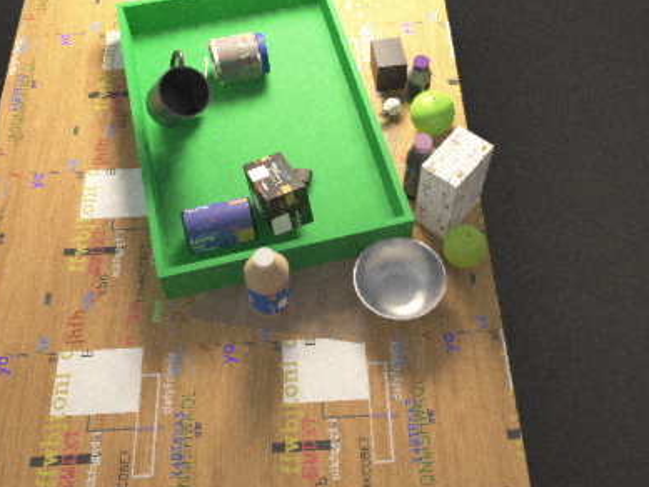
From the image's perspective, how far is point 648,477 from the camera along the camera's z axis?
5.985 ft

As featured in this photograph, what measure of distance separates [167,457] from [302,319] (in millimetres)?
279

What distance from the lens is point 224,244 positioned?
120.8cm

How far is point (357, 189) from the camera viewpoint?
1.302m

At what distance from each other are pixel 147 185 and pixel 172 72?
0.189m

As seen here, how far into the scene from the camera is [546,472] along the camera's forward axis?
183.6 centimetres

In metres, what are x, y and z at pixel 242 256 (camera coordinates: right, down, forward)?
(-0.123, 0.018, 1.158)

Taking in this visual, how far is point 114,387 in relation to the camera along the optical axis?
1137 mm

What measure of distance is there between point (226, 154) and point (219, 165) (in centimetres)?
2.7

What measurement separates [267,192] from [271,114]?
10.51 inches

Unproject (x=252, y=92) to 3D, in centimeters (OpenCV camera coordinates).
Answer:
(-13.3, -28.1, 141.6)

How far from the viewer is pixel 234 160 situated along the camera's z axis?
1.337m

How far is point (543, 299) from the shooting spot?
6.784ft

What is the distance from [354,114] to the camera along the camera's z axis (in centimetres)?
138.6

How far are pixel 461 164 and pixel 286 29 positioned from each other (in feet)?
1.791

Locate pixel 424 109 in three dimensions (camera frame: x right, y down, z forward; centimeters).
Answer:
(17.3, -23.3, 130.6)

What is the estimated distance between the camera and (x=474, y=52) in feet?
8.309
